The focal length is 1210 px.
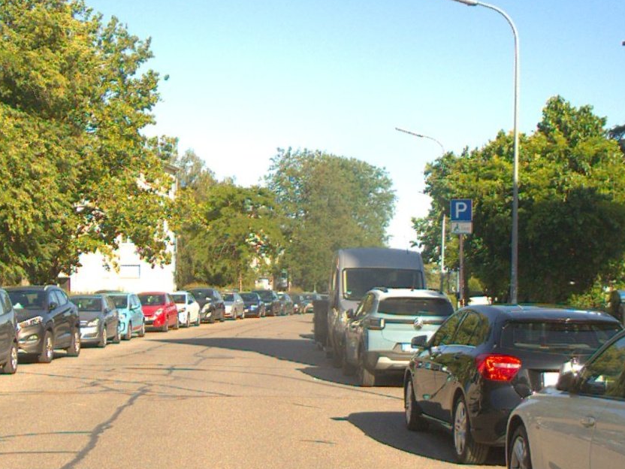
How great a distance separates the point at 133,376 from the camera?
817 inches

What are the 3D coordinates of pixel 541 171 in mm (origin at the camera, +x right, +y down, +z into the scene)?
(6077, -1587, 33444)

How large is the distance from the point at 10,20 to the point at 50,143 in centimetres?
590

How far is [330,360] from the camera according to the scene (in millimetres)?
26468

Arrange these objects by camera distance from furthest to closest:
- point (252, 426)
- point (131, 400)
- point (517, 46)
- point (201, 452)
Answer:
1. point (517, 46)
2. point (131, 400)
3. point (252, 426)
4. point (201, 452)

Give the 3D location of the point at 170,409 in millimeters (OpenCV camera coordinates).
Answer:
(-1800, 2110, 15241)

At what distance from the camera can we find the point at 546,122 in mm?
35936

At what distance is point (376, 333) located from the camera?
65.8 ft

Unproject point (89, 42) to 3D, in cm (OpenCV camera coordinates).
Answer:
(-1034, -849, 5572)

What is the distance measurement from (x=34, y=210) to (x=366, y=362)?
35666 mm

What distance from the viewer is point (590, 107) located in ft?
114

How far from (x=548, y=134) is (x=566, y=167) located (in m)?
1.87

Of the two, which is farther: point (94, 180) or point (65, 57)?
point (94, 180)

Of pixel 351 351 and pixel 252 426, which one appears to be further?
pixel 351 351

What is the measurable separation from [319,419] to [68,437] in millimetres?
3443

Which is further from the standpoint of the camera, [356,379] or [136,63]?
[136,63]

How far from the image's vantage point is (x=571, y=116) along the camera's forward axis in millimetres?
34686

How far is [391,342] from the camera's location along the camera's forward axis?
19988 mm

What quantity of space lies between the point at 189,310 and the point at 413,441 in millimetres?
39038

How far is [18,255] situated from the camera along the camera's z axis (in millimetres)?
54921

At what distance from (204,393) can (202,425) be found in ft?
15.2

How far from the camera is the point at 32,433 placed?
1262 centimetres

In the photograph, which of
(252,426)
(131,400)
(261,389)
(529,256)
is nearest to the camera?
(252,426)
